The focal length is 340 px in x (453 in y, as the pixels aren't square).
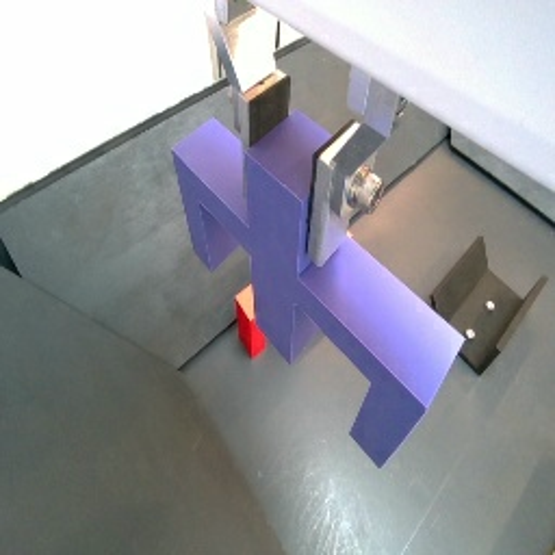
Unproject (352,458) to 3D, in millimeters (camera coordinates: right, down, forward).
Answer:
(88, 144, 364)

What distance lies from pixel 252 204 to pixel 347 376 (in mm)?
289

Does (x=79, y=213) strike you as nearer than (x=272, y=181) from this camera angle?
No

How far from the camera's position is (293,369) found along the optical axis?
1.348ft

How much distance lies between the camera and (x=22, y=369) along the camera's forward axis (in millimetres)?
263

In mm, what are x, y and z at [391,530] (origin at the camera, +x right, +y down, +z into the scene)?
(119, 186, 333)

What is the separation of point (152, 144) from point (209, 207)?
0.22 metres

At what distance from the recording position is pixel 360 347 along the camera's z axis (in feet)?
0.49

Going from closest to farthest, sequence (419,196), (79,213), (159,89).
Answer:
(79,213)
(419,196)
(159,89)

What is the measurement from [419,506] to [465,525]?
44 millimetres

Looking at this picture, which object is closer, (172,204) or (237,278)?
(172,204)

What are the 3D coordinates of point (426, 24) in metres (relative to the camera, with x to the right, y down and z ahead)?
(0.029, -0.035, 0.062)

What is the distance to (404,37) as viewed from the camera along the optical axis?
0.07m

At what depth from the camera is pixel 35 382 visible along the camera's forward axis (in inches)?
10.34

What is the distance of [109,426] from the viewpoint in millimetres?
281

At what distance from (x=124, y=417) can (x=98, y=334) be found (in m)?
0.08

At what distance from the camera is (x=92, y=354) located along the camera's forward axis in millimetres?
322

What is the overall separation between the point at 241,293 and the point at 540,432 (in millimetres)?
356

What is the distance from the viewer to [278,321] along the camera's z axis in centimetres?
20.5

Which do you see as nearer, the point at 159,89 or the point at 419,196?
the point at 419,196

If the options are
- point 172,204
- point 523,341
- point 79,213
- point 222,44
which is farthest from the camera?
point 523,341

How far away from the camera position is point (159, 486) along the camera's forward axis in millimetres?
273

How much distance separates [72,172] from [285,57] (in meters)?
0.29
